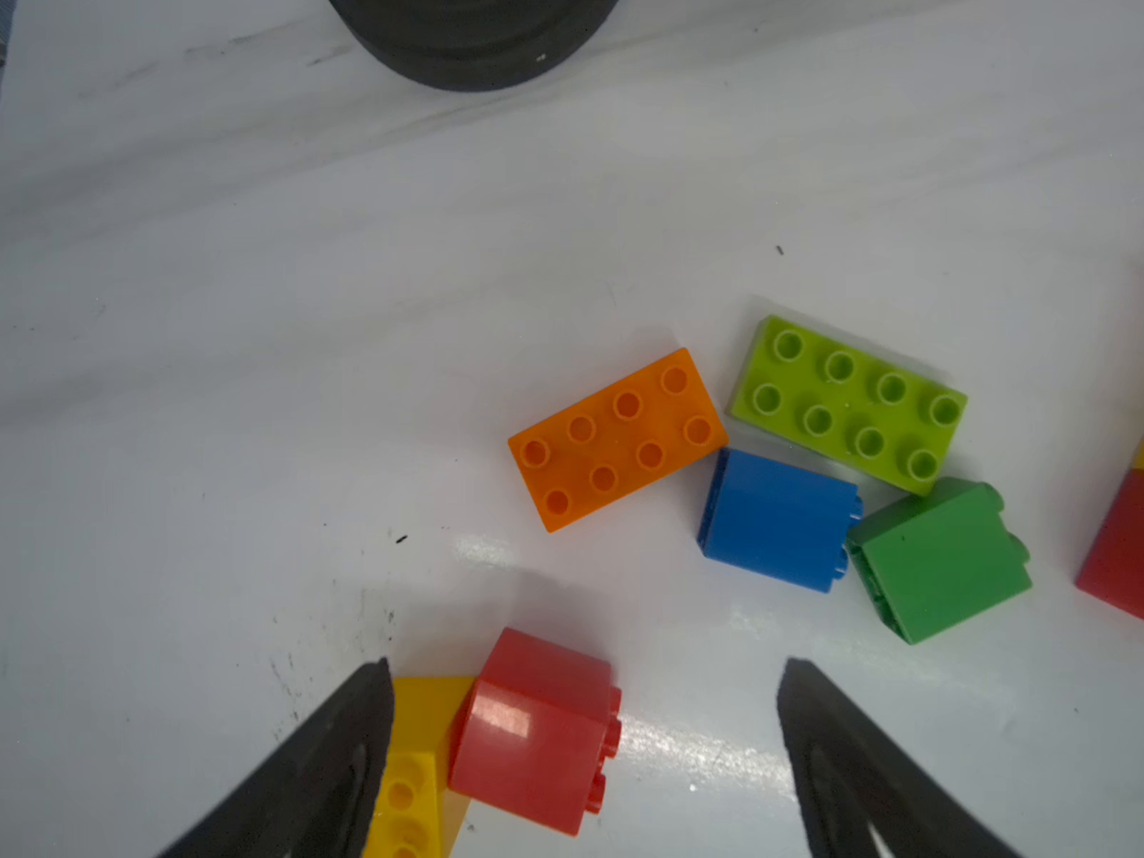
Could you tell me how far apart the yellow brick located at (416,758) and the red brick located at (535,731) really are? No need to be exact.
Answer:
0.03 m
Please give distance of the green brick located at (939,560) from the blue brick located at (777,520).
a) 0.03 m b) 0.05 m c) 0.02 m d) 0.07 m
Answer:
b
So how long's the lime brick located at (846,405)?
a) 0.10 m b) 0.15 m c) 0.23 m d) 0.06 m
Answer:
d
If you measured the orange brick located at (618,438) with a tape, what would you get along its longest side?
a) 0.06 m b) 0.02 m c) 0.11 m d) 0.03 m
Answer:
a
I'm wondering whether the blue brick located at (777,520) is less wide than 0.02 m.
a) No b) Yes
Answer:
a
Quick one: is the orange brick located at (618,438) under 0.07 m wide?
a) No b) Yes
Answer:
b
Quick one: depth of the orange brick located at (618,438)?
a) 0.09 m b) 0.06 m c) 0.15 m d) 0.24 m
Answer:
c
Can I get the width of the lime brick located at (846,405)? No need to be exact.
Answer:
0.03 m
